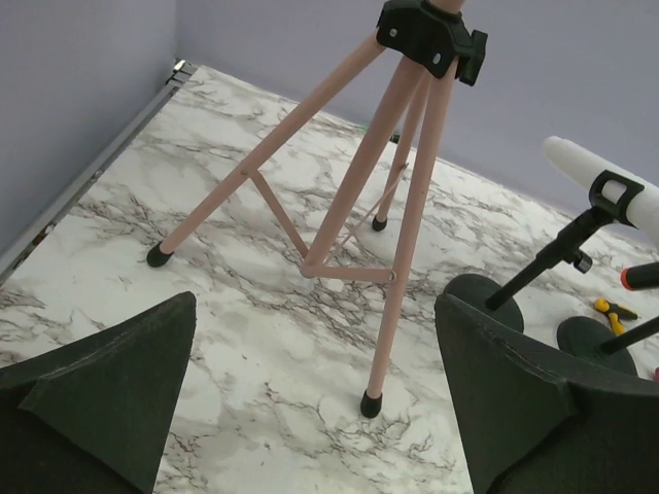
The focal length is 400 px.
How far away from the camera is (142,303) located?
380 mm

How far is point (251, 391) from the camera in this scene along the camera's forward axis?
365 mm

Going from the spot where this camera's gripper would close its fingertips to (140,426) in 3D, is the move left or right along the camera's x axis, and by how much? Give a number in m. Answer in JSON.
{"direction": "left", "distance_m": 0.044}

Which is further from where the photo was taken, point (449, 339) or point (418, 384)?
point (418, 384)

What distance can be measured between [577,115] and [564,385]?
28.88 inches

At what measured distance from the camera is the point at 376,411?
0.379 metres

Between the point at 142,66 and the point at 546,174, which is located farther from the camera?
the point at 546,174

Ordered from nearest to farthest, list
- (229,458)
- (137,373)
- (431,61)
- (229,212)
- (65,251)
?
1. (137,373)
2. (431,61)
3. (229,458)
4. (65,251)
5. (229,212)

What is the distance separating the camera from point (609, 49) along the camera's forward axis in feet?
1.913

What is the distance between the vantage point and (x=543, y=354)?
8.9cm

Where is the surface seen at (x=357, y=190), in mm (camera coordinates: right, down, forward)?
(21, -52, 344)

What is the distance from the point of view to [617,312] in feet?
1.989

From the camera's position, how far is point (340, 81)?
266 millimetres

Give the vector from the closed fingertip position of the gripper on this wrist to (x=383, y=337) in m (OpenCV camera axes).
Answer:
(0.049, 0.052, 0.189)

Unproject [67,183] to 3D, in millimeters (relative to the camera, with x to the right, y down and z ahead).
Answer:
(-296, -76, 445)

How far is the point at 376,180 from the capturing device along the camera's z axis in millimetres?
626

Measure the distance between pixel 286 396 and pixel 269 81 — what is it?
532mm

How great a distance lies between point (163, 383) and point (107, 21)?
0.490m

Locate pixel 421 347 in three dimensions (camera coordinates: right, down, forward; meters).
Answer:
(0.101, 0.108, 0.459)

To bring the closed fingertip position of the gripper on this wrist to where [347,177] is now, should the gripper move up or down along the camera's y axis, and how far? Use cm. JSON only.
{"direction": "up", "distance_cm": 8.1}

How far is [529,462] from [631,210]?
34.1 cm

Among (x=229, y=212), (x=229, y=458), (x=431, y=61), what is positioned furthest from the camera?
(x=229, y=212)

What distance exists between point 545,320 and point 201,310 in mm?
456

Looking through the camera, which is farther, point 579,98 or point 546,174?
point 546,174

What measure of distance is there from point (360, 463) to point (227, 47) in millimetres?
633

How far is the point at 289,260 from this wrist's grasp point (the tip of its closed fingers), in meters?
0.326

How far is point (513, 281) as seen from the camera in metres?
0.469
